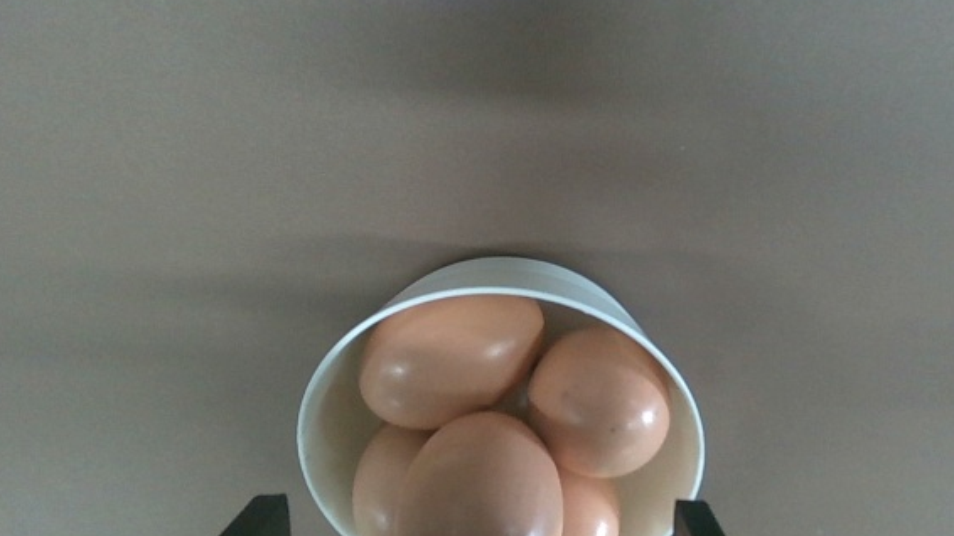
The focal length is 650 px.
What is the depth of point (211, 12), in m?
0.179
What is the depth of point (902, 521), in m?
0.256
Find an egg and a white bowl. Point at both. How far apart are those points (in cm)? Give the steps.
Egg: pixel (481, 501), depth ≈ 16.2 cm
White bowl: pixel (337, 425), depth ≈ 20.2 cm
Gap across the image ≈ 4.9 cm
Depth gap = 20.2 - 16.2 = 4.0 cm
Total distance = sqrt(gap across the image^2 + depth gap^2) = sqrt(4.9^2 + 4.0^2) = 6.3 cm
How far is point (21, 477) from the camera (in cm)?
25.8
